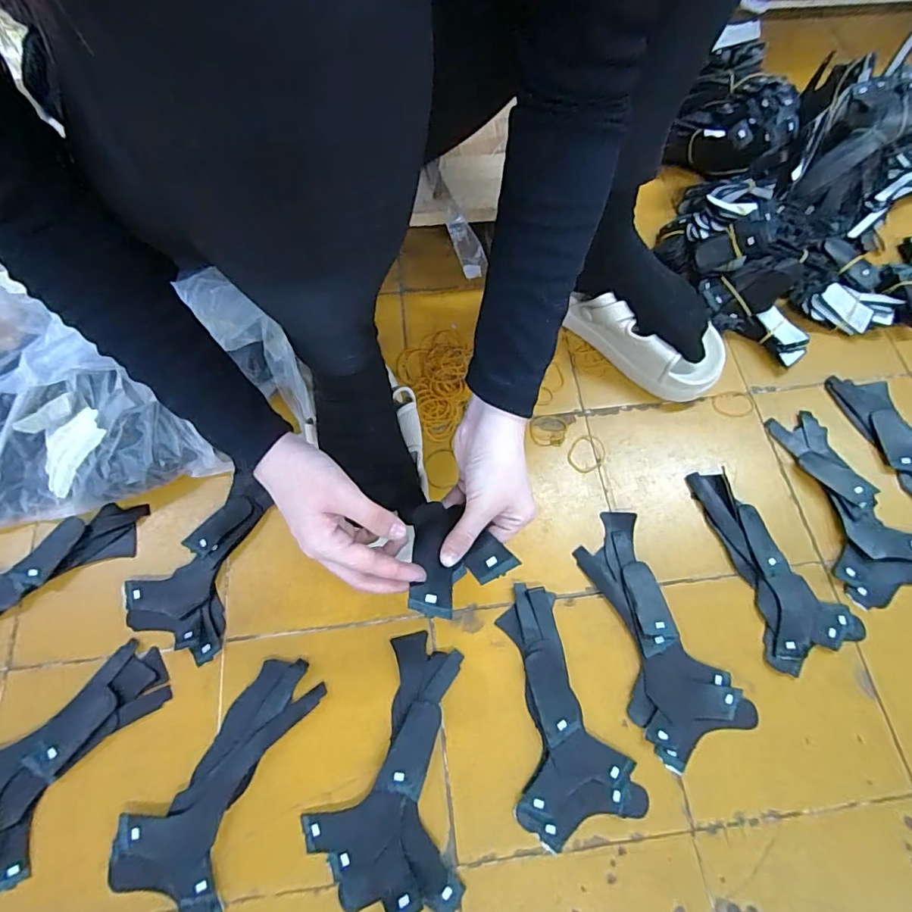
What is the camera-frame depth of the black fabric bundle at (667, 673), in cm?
47.7
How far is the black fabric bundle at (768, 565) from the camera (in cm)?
50.3
